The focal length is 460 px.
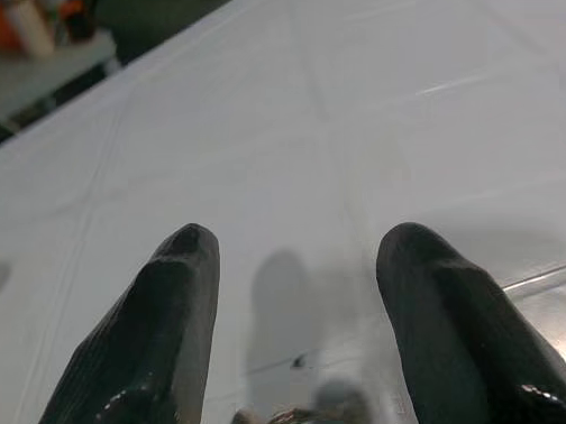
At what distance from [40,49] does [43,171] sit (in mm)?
1077

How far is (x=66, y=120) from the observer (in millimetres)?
275

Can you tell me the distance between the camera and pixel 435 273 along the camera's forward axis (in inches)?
3.10

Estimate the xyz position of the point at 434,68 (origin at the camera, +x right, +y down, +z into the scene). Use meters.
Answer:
(0.077, -0.073, 0.237)

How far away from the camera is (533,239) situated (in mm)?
148

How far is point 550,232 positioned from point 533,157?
0.128 feet

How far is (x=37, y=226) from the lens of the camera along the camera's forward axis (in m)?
0.203

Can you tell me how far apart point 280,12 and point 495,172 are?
223 mm

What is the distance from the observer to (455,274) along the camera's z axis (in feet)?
0.250

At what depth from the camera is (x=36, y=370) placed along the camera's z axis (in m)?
0.146

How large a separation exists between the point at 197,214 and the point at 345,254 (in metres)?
0.066

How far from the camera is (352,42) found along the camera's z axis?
0.906 ft

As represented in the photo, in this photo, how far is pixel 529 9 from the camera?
0.264 meters

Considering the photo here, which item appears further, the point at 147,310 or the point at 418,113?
the point at 418,113

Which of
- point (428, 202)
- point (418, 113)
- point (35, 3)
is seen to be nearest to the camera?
point (428, 202)

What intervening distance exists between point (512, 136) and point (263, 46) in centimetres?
17.2

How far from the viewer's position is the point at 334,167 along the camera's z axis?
0.635 feet

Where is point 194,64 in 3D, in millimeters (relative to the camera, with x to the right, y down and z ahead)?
(-58, -97, 299)

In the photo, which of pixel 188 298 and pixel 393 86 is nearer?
pixel 188 298

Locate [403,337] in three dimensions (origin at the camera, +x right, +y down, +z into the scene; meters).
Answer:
(0.028, 0.029, 0.104)

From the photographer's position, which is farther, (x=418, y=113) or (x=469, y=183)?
(x=418, y=113)

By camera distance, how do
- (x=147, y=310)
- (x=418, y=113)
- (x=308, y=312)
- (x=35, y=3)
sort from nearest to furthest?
(x=147, y=310) → (x=308, y=312) → (x=418, y=113) → (x=35, y=3)

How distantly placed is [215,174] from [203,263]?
12.1cm
